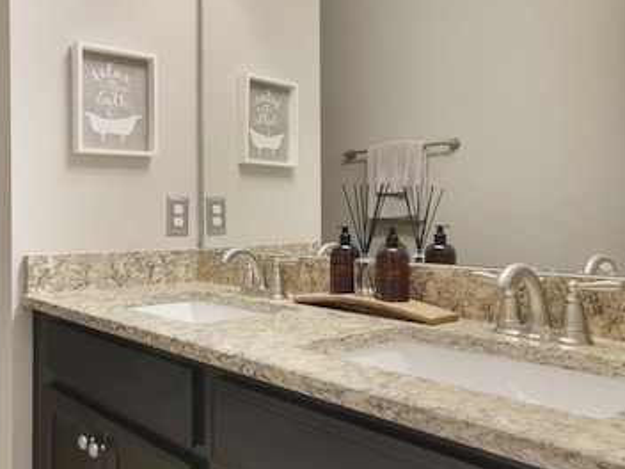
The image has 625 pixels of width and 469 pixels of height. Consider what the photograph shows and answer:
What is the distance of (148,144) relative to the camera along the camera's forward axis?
71.9 inches

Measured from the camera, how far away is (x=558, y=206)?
1.28 metres

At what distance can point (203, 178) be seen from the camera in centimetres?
198

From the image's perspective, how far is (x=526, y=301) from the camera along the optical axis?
1257mm

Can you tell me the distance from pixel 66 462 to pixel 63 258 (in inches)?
20.9

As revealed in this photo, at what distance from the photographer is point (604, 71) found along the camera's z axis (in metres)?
1.21

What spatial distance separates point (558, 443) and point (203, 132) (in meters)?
1.55

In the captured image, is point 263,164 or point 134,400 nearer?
point 134,400

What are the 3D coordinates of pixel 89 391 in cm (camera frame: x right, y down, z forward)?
(-52, 37, 138)

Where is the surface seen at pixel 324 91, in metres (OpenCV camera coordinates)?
(0.03, -0.40, 1.70)

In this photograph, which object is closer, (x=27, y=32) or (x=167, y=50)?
(x=27, y=32)

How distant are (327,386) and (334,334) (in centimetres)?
35

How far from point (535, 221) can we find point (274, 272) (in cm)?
71

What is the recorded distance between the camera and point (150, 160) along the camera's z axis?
186cm

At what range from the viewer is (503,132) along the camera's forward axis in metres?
1.35

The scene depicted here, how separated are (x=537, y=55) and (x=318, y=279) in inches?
30.1

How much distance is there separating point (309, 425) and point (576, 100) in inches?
32.1

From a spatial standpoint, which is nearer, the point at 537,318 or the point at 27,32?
the point at 537,318

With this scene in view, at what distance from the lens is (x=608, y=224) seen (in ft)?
3.98

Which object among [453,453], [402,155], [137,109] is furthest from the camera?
[137,109]

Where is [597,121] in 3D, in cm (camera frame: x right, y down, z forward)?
(53, -22, 122)

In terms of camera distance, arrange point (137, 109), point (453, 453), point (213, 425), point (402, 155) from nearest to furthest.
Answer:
point (453, 453) < point (213, 425) < point (402, 155) < point (137, 109)

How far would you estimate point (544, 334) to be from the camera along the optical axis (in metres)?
1.18
